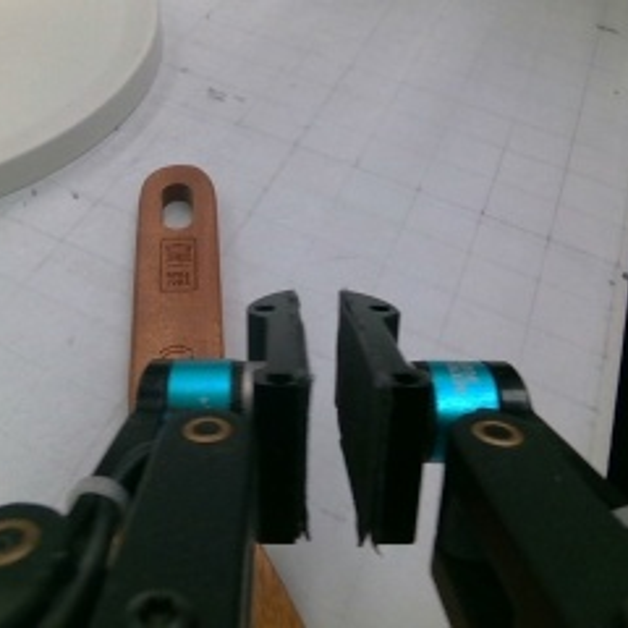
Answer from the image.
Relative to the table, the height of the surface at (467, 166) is 0.0 cm.
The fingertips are 4.5 cm off the table.
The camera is 14.4 cm above the table.
